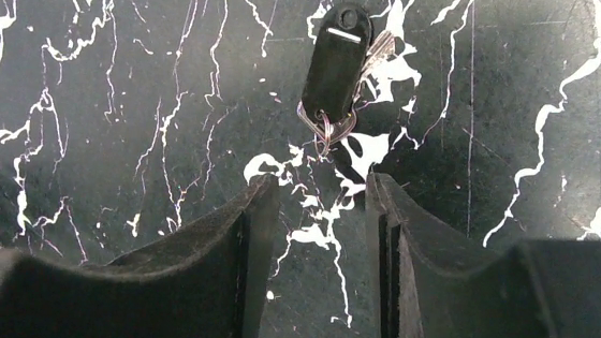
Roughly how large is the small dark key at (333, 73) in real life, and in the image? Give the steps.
Actual size: about 4.7 cm
Opposite edges: (320, 119), (354, 5)
Apparent size = sqrt((354 - 320)^2 + (119 - 5)^2) = 119 px
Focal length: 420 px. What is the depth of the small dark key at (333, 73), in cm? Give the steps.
Distance from the camera = focal length * actual size / apparent size = 420 * 4.7 / 119 = 16.6 cm
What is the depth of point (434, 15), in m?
0.15
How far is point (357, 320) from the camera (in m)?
0.20
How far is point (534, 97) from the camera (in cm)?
14.6
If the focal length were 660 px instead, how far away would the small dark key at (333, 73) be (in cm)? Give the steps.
Distance from the camera = focal length * actual size / apparent size = 660 * 4.7 / 119 = 26.1 cm
